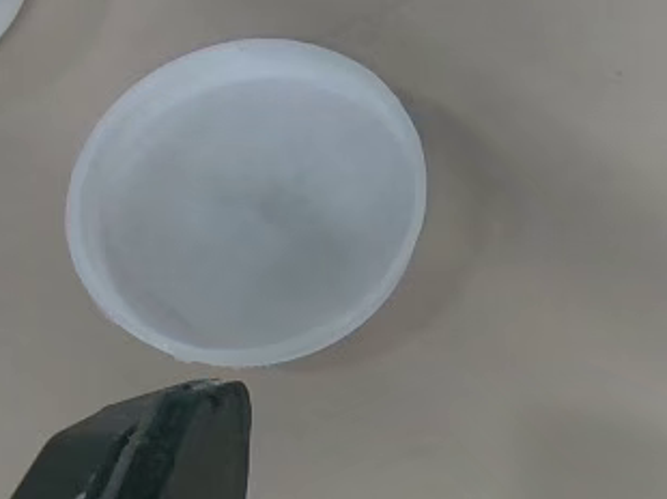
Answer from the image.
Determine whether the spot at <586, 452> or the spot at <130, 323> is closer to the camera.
spot at <586, 452>
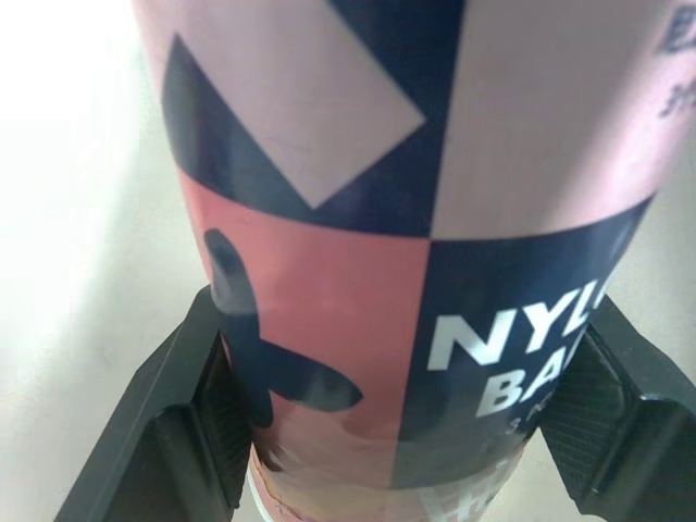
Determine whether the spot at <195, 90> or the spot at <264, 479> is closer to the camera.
spot at <195, 90>
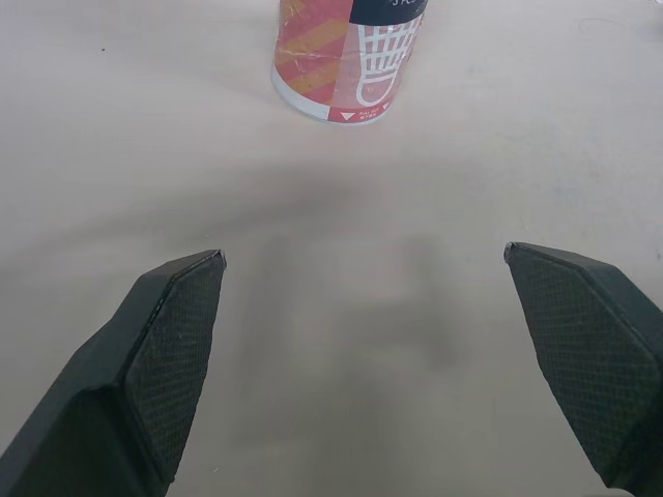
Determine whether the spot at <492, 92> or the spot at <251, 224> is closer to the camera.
spot at <251, 224>
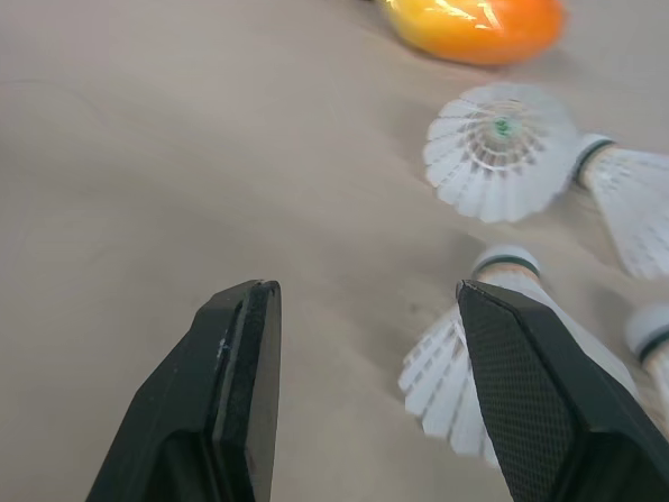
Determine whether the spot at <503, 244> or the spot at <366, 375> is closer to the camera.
spot at <366, 375>
